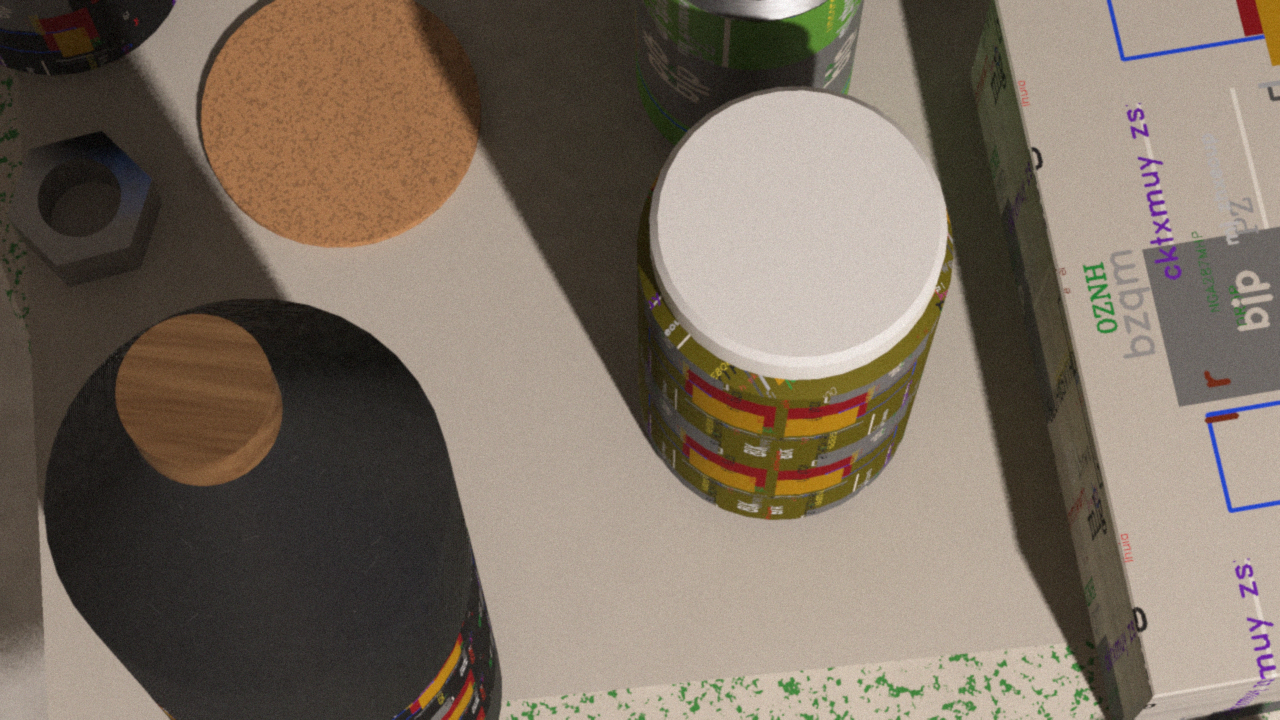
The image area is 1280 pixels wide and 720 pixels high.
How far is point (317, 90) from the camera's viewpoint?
0.914m

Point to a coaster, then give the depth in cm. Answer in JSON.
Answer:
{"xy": [341, 118], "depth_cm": 91.1}

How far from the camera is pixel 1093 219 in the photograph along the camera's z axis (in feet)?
2.741

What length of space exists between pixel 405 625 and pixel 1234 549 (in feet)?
0.886

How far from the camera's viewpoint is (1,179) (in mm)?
910

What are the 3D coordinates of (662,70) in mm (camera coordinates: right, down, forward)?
(7, -84, 859)

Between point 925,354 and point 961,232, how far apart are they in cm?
12.6

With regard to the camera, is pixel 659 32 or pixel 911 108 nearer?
pixel 659 32

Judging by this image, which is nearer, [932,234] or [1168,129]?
[932,234]

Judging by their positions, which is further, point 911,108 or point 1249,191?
point 911,108

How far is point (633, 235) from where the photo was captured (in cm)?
90.4

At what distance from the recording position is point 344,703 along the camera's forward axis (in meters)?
0.662

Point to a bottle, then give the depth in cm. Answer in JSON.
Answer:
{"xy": [270, 524], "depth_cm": 59.4}

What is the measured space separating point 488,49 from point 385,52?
3.2cm

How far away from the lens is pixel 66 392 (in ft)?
2.919

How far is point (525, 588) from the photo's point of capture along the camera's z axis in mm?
872

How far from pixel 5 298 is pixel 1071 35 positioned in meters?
0.995

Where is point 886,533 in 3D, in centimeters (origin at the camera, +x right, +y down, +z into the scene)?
(7.3, 5.1, 87.6)

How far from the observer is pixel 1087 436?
2.709ft
